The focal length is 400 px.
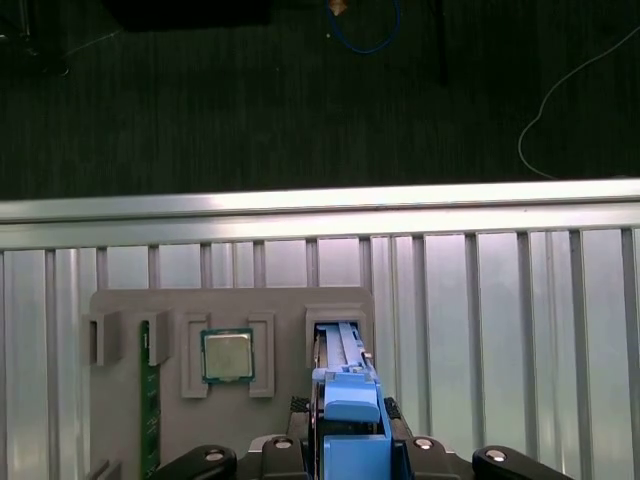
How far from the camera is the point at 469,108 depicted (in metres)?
1.135

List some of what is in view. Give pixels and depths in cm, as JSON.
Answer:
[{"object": "processor chip", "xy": [227, 356], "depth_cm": 27.4}, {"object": "disk", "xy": [342, 345], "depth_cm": 20.7}, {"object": "memory stick", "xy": [146, 401], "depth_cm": 26.6}]

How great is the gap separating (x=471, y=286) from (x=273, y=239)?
153 mm

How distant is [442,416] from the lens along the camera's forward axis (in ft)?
0.960

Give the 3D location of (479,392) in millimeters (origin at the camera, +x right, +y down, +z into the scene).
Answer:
(119, 110, 293)

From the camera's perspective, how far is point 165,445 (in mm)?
282

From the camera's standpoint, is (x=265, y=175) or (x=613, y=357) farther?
(x=265, y=175)

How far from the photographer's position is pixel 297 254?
0.969ft

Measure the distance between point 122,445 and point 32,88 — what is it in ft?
4.021

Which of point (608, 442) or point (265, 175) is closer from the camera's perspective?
point (608, 442)

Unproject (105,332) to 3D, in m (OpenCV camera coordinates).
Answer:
(-0.145, 0.059, 0.266)

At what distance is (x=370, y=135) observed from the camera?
1125 mm

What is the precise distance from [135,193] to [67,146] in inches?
9.33

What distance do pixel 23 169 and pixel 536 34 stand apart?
153.5 centimetres

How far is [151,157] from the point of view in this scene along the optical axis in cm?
111.6

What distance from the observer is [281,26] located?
1.130m

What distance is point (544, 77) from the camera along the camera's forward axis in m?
1.144

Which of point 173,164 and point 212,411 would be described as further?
point 173,164
